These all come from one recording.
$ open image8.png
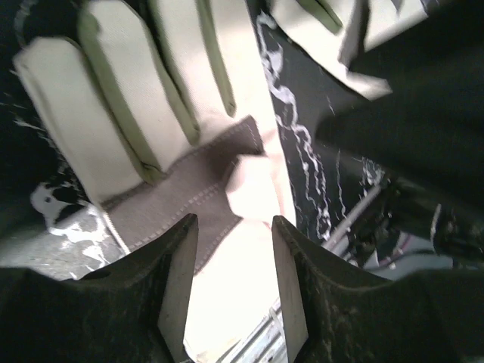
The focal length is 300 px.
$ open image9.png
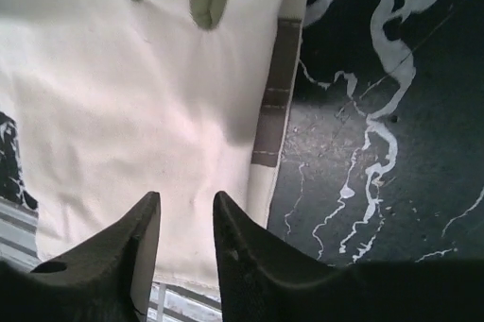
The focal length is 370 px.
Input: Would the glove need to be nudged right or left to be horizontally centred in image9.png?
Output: Right.
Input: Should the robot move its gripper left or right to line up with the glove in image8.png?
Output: Left.
